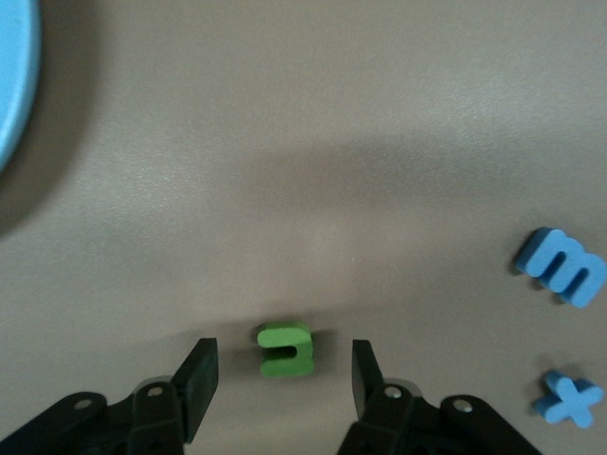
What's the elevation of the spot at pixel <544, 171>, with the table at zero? 0 mm.
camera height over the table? 162 mm.
